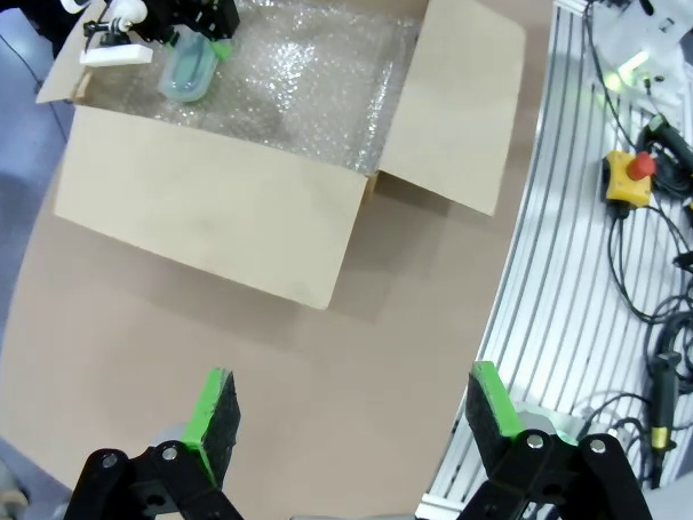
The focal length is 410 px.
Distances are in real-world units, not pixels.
(1) Determine the distance from the spot at [239, 303] to the spot at [63, 52]. No need to be exact.
Solution: 421 millimeters
(2) Say the depth of the spot at [230, 54]. No need to be exact.
Solution: 476 millimeters
(3) Between the spot at [213, 86] and the spot at [230, 54], how far is it? No need to be exact.
Solution: 50 millimeters
